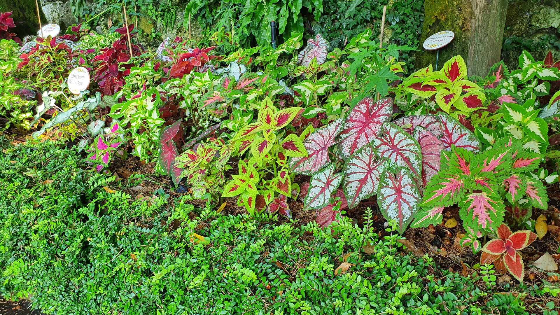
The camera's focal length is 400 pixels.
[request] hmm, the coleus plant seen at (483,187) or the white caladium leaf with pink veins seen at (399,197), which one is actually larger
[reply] the coleus plant
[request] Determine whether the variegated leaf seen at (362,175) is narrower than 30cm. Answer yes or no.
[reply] yes
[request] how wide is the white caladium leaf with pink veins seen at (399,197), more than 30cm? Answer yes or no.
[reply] no
